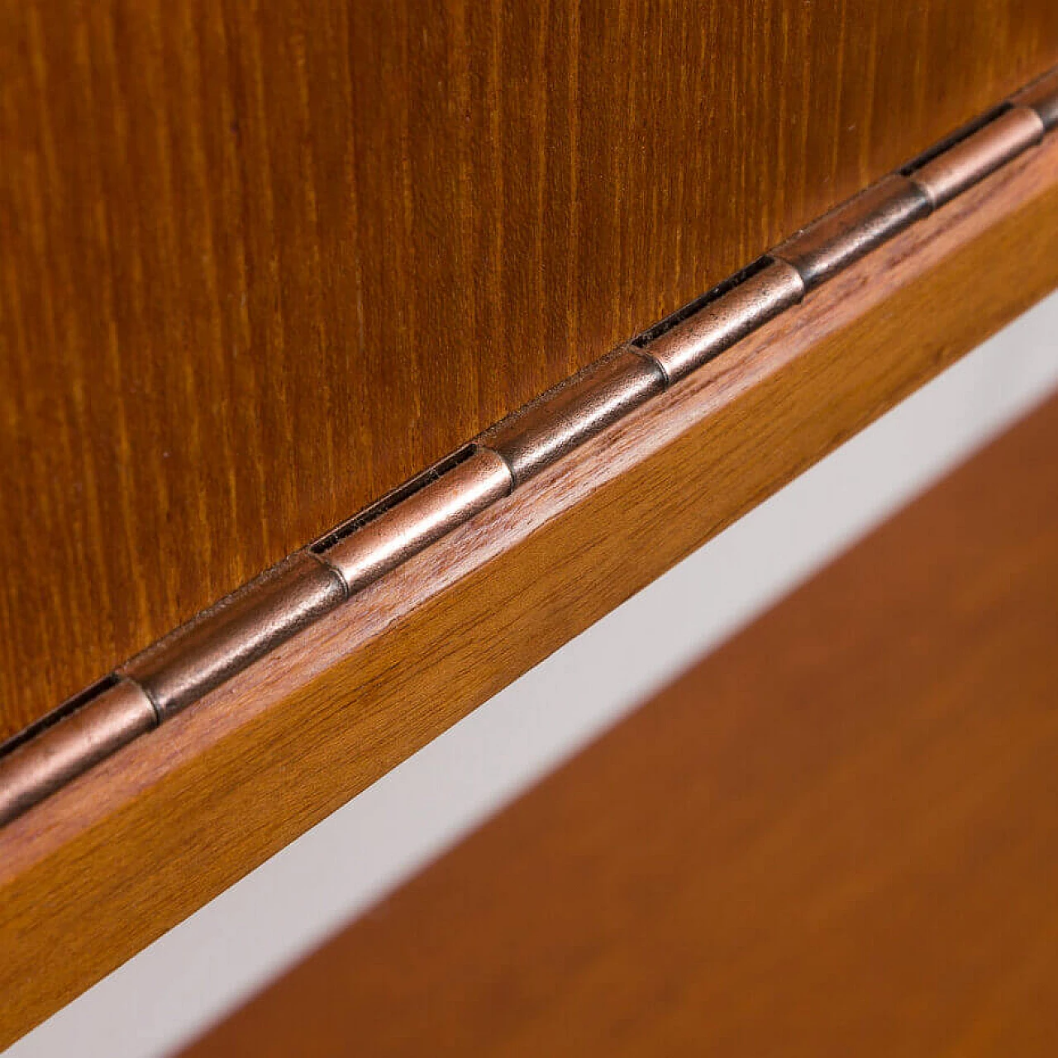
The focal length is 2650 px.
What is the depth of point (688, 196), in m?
0.161
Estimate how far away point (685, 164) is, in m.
0.159
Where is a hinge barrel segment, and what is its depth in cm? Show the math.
Position in the image: (236, 631)
Opposite edges: (145, 688), (333, 570)
Apparent size = √((333 - 145)² + (688 - 570)²) = 222 px
Actual size ≈ 1.2 cm
Depth = focal length × actual size / apparent size = 2650 × 1.2 / 222 = 14.3 cm
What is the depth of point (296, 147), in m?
0.134
